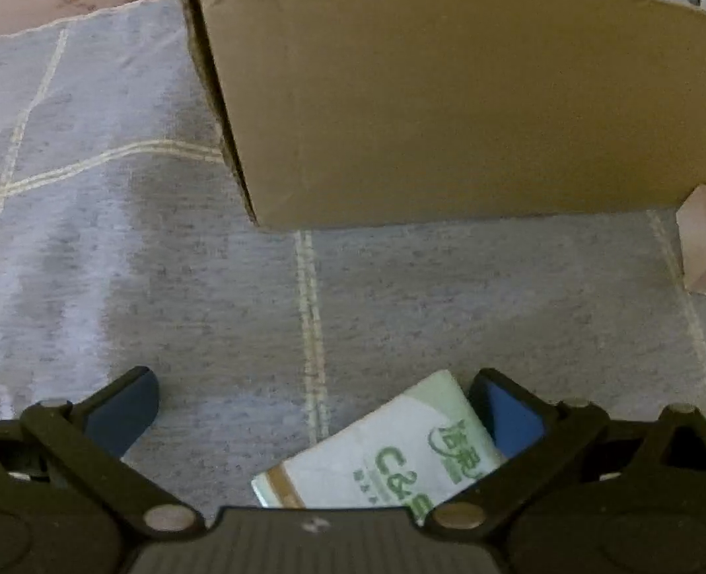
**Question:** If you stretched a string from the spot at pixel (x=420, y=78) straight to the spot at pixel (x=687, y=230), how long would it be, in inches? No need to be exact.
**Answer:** Approx. 6 in

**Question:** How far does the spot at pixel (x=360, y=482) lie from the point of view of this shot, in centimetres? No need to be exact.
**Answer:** Approx. 12 cm

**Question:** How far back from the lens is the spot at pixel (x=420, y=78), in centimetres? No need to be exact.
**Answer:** Approx. 11 cm

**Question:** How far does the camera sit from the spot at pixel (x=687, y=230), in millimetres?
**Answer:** Approx. 178 mm

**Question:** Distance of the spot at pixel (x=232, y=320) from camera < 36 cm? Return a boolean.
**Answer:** True

